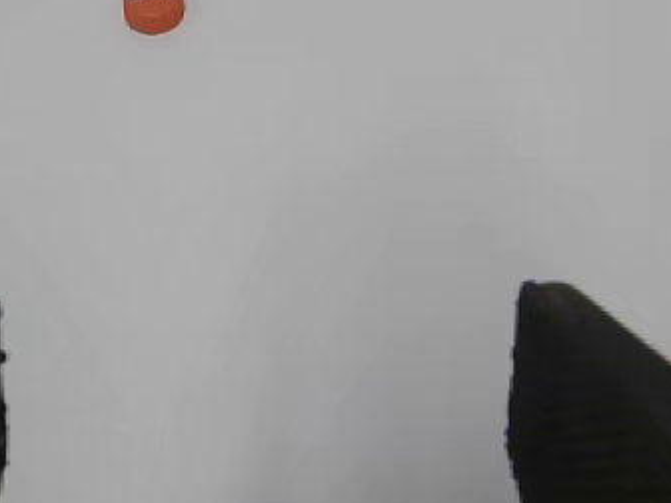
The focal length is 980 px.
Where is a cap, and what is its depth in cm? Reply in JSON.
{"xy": [150, 4], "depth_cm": 47.8}
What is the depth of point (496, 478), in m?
0.358
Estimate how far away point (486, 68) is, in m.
0.473
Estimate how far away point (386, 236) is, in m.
0.417
